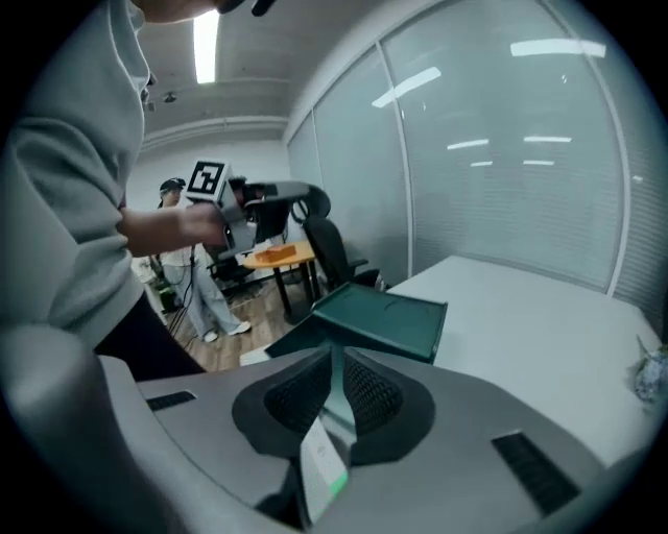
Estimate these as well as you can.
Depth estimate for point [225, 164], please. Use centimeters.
17.6 centimeters, roughly.
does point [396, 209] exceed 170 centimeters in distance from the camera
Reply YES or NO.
NO
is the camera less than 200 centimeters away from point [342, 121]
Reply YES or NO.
YES
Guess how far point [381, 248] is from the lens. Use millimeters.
Roughly 1345 millimeters from the viewpoint.
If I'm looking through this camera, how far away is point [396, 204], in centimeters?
About 107.7 centimeters.
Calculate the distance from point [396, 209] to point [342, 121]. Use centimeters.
It's about 108.6 centimeters.
